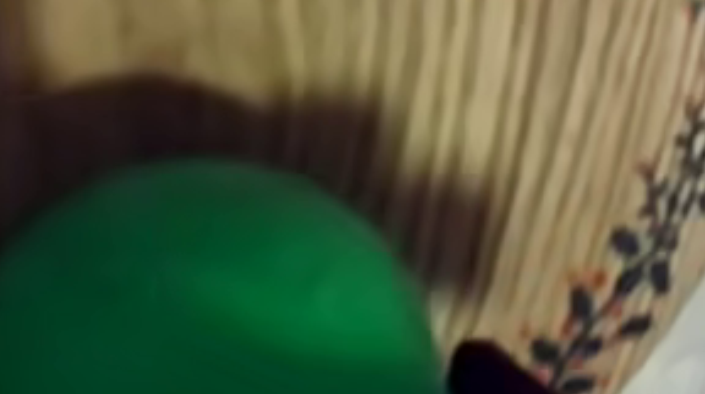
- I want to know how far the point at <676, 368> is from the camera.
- 22.5 centimeters
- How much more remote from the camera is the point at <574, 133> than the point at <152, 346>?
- 6.3 centimeters
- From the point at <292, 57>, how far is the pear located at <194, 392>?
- 6.4 centimeters
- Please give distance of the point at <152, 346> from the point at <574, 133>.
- 9.1 centimeters
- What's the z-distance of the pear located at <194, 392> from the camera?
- 10.0 centimeters
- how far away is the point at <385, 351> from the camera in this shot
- 11.0 centimeters
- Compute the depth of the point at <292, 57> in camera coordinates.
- 14.7 centimeters
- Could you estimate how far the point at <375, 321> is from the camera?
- 11.1 centimeters
